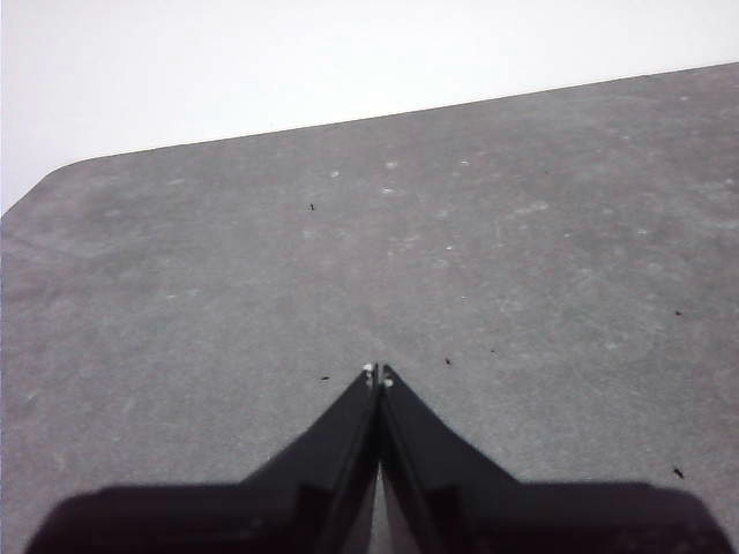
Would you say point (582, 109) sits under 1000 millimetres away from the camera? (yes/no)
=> yes
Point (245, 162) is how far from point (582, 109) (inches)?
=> 17.3
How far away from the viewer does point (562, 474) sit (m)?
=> 0.242
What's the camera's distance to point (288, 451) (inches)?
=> 3.5
